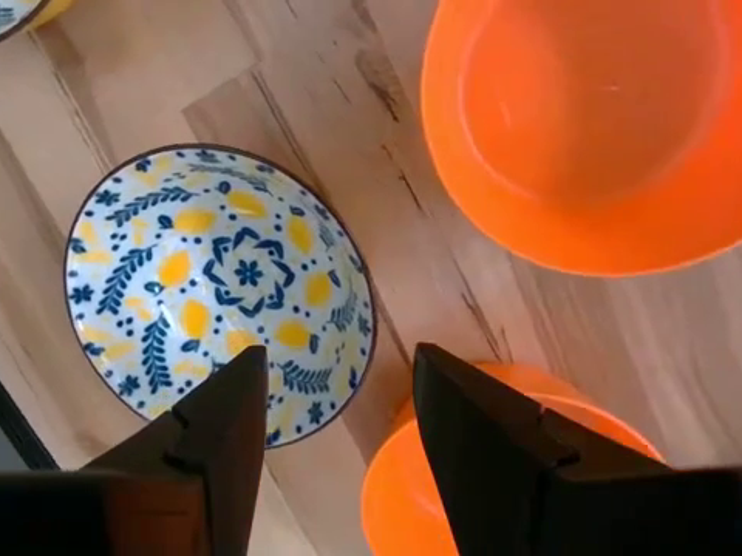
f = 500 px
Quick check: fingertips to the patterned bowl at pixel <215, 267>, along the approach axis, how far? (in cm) Approximately 12.1 centimeters
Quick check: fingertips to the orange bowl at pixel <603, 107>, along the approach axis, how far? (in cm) Approximately 9.7 centimeters
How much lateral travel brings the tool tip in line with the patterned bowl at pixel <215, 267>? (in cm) Left by 4.9 centimeters
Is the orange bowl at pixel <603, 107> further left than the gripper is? No
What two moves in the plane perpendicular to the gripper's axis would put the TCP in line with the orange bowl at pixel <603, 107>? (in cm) Right by 10.0 centimeters / up by 5.1 centimeters
